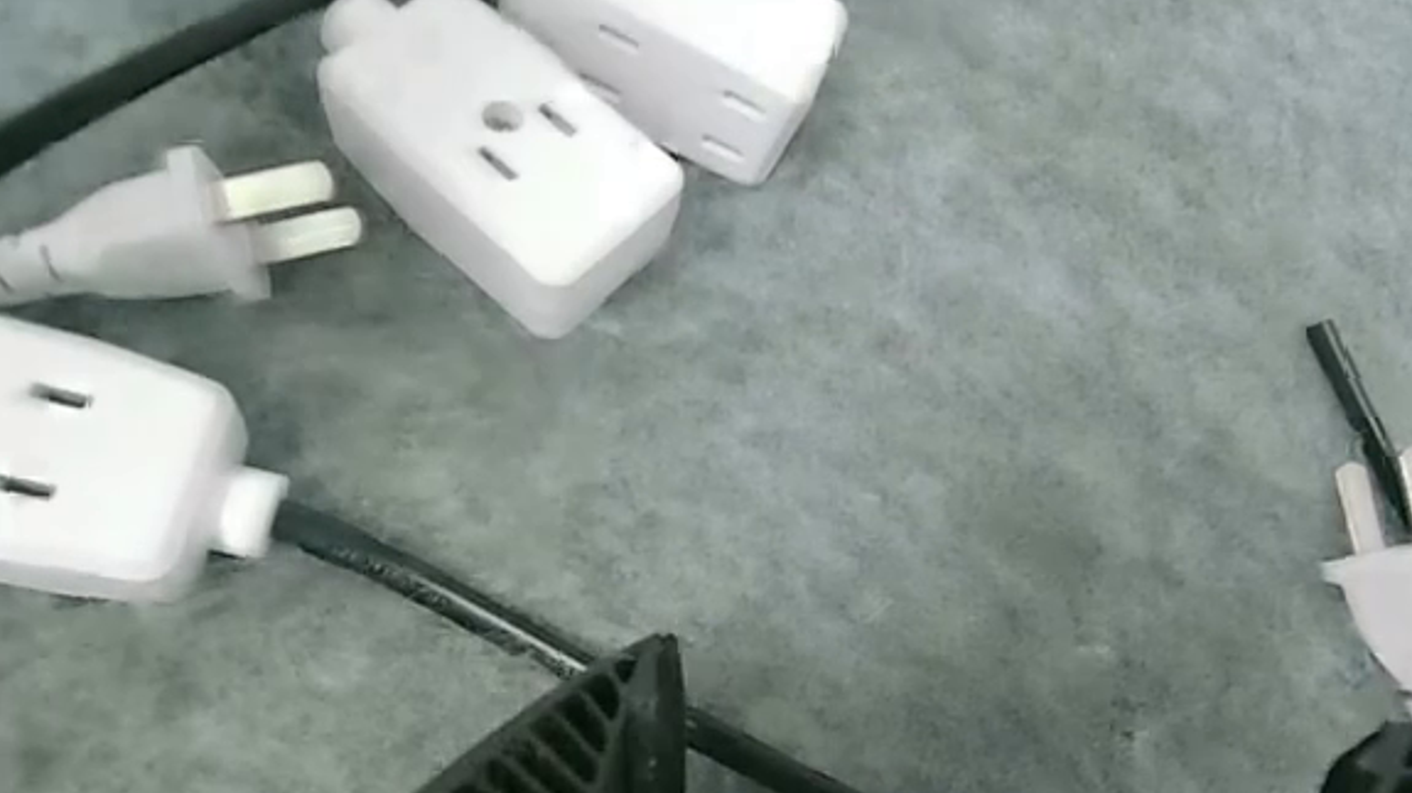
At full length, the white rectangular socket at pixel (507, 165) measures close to 2.3 inches.
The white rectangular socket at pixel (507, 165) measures 1.3 inches across.
